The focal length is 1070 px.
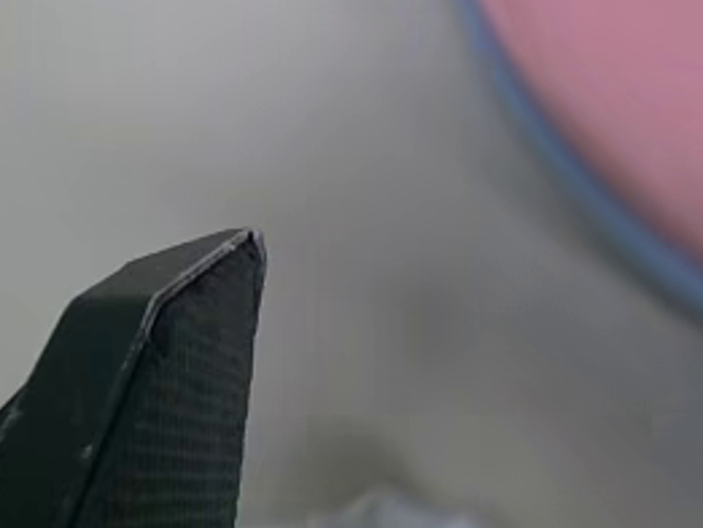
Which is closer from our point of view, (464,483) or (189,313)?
(189,313)

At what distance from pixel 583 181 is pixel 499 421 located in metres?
0.04

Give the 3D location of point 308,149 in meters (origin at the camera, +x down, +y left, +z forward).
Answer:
(-0.019, 0.007, 0.172)

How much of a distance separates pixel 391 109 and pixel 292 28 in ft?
0.08

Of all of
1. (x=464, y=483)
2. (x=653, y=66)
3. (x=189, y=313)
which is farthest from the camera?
(x=653, y=66)

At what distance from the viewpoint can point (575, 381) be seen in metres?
0.15

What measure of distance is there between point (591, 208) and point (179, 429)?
9.9 cm

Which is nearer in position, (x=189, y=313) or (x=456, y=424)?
(x=189, y=313)

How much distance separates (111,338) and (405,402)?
7.6 centimetres

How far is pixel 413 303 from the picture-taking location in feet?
0.51

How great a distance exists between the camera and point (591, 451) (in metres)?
0.14

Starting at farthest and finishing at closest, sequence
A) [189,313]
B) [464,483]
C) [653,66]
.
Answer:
[653,66] > [464,483] > [189,313]

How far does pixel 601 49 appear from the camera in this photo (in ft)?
0.58

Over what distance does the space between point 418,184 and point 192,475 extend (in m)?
0.10

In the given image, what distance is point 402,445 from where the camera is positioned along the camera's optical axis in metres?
0.14

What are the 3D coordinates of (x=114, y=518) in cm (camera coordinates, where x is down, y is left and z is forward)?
(1.6, 1.4, 6.8)

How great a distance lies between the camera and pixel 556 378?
0.489 feet

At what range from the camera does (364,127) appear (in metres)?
0.17

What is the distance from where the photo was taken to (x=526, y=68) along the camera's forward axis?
166 millimetres

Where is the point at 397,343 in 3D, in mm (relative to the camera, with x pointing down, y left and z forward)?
(11, -7, 152)

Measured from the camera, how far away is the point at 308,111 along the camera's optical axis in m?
0.18

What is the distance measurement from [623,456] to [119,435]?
0.09 metres

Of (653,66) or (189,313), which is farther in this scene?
(653,66)
